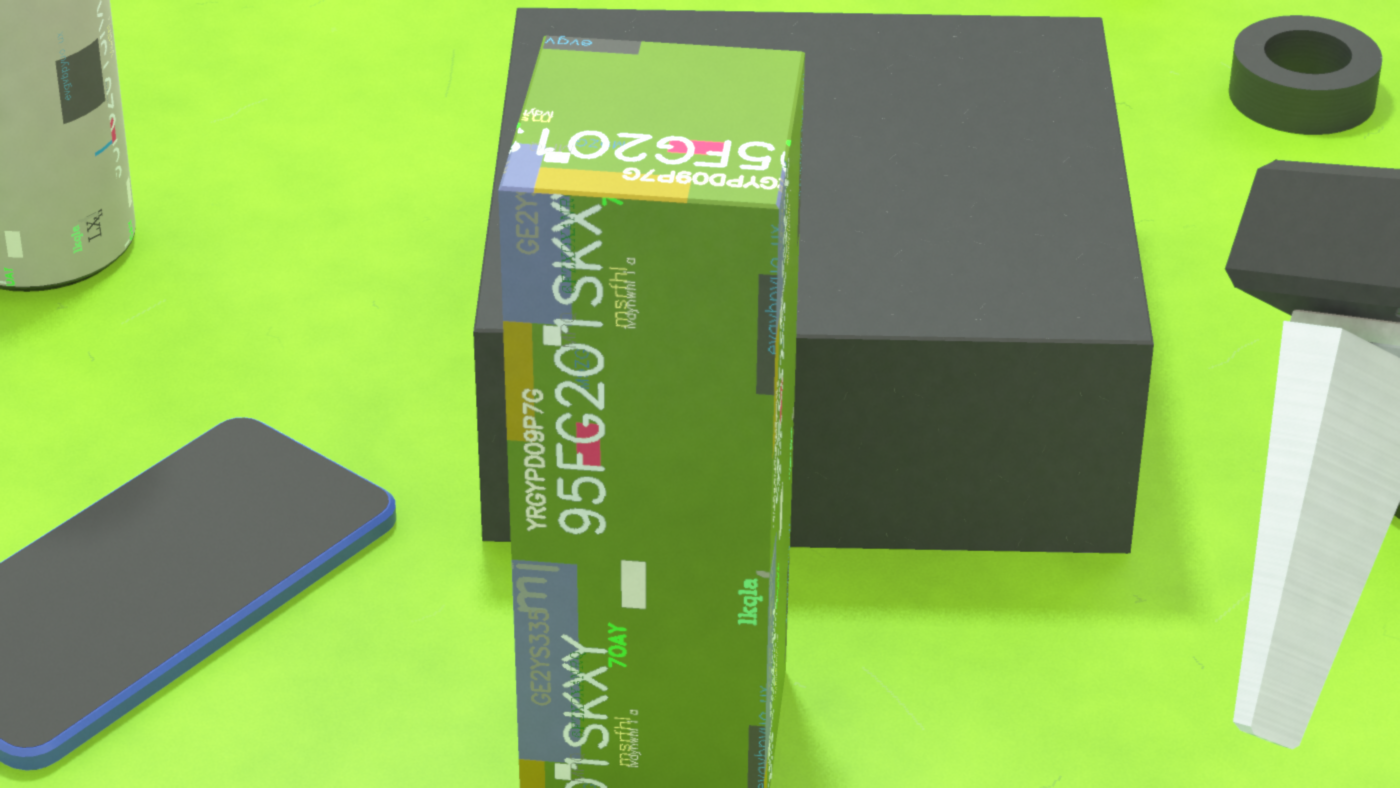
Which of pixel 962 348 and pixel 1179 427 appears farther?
pixel 1179 427

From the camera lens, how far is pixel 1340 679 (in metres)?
0.930

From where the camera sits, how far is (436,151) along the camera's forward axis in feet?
3.789

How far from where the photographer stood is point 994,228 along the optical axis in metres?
0.974

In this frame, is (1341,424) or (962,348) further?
(962,348)

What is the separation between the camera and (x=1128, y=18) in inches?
48.63

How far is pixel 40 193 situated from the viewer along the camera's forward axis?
1.056m

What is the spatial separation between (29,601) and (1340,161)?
0.497 meters

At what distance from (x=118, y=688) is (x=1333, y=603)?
13.97 inches

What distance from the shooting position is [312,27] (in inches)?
48.24

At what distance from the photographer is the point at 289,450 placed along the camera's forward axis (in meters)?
0.999

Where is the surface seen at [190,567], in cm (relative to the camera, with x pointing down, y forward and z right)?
(5.1, 95.3, -15.1)

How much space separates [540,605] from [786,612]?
0.339 ft

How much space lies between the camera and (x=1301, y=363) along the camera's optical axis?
74.0cm

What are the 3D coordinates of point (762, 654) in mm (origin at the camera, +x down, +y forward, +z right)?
(67, 833, 16)

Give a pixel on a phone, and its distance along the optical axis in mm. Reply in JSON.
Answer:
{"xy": [167, 578], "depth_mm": 949}

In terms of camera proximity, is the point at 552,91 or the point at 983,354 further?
the point at 983,354

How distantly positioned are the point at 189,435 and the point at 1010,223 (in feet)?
0.876
